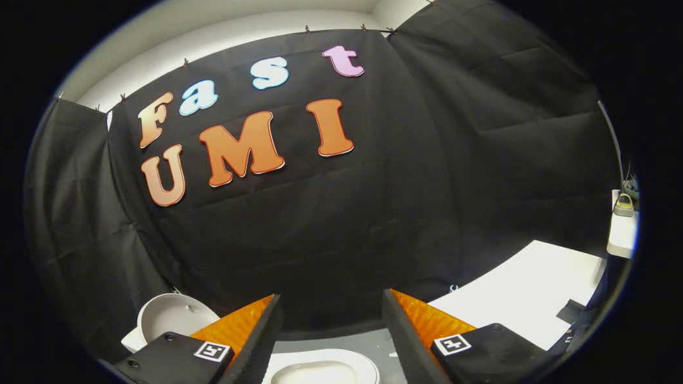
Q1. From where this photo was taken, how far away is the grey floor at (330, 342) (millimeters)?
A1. roughly 858 mm

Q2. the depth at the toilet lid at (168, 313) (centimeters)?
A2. roughly 34.9 cm

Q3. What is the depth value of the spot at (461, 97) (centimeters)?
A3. roughly 102.3 cm

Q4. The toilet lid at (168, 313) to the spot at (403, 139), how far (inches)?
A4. roughly 53.2 in

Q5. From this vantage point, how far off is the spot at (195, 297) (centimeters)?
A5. roughly 91.9 cm

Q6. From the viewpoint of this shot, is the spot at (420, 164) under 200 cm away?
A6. yes

